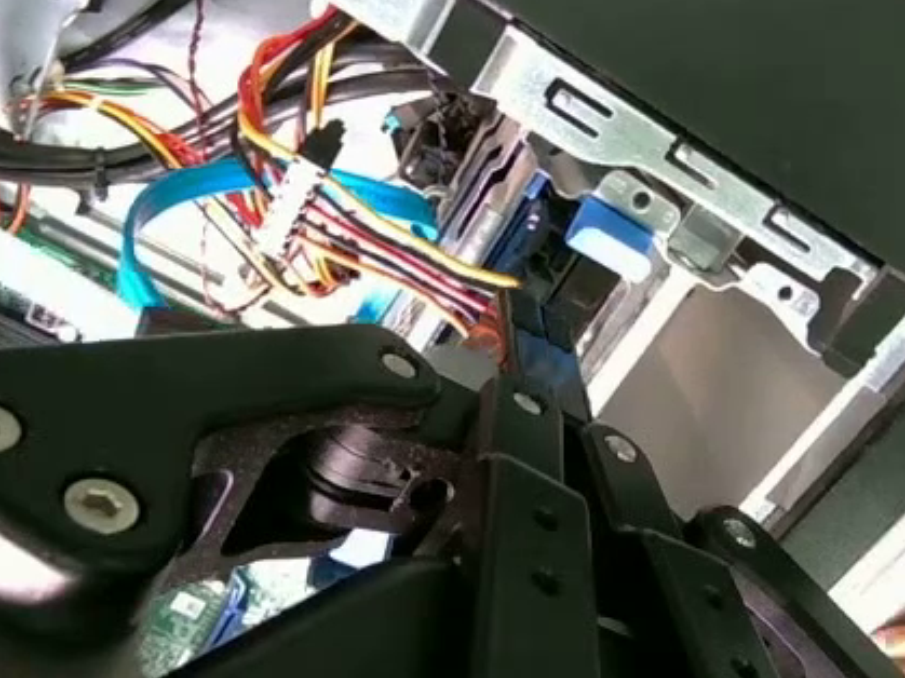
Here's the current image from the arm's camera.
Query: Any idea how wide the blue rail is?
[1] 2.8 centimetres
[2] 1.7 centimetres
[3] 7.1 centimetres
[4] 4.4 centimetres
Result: 2
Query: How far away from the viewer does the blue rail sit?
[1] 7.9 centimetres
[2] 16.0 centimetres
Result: 2
